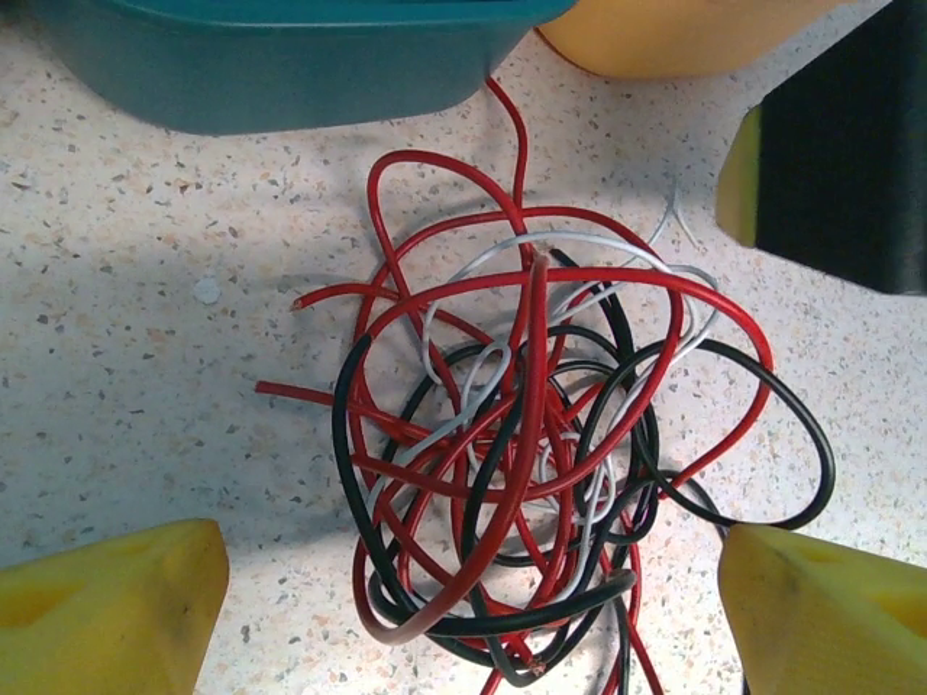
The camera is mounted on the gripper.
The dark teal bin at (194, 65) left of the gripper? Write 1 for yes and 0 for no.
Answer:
1
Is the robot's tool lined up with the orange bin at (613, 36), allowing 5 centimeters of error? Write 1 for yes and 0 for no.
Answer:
0
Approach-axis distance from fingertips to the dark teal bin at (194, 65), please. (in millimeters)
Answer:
75 millimeters along the approach axis.
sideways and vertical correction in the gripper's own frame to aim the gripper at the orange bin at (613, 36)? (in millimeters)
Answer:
Move the gripper 52 millimeters right and 81 millimeters up.
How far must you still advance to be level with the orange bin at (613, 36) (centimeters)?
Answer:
Around 17.5 centimeters to go.
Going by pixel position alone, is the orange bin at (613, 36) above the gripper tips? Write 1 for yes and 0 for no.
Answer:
1.
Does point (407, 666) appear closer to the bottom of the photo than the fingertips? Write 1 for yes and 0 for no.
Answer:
1.
